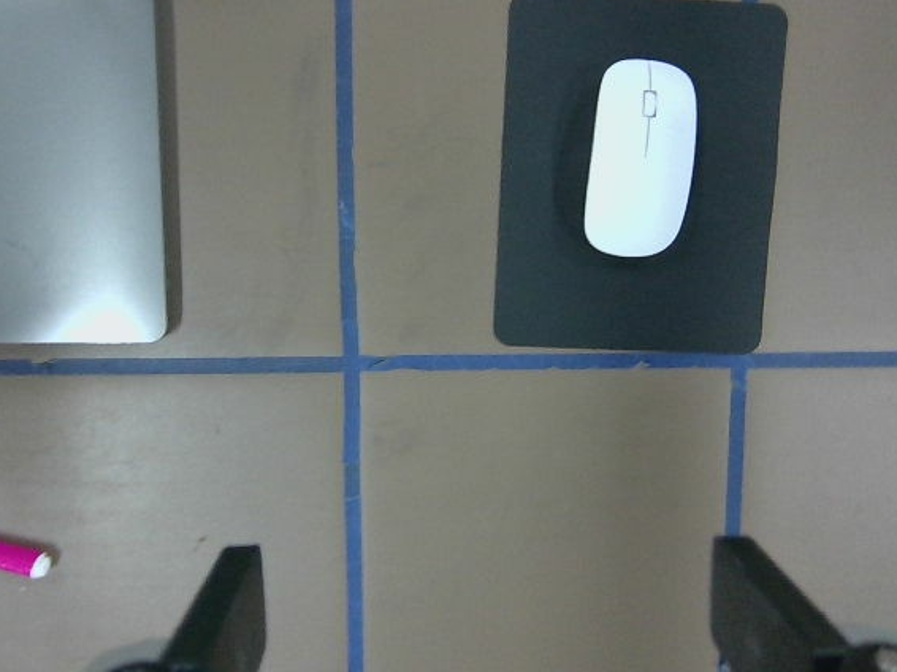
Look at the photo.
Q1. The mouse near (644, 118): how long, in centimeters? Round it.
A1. Somewhere around 11 centimeters.

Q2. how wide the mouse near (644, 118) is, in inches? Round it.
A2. Approximately 2 inches.

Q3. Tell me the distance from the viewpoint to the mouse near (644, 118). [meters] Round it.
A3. Its depth is about 0.42 meters.

